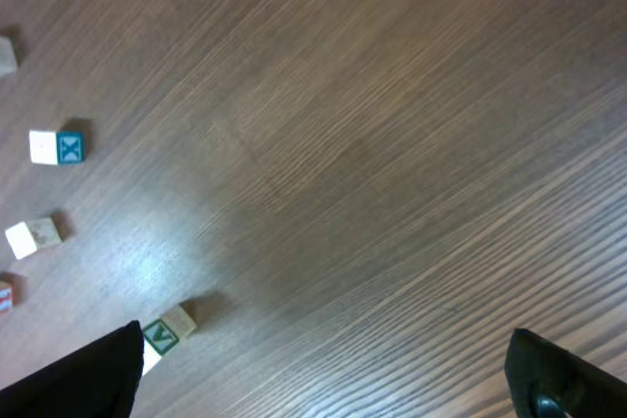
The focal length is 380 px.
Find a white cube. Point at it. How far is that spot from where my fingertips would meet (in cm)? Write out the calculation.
Where the fingertips would meet: pixel (324, 346), depth ~ 9.5 cm
White cube: pixel (33, 236), depth ~ 37.3 cm
Ahead = object depth - fingertip depth = 37.3 - 9.5 = 27.8 cm
Right of the fingertips ~ -29.2 cm
Down from the fingertips ~ -0.7 cm
Total distance = sqrt(ahead**2 + right**2 + down**2) = sqrt(27.8**2 + (-29.2)**2 + (-0.7)**2) = 40.3 cm
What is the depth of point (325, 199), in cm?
32.5
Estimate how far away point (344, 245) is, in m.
0.33
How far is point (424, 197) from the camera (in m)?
0.31
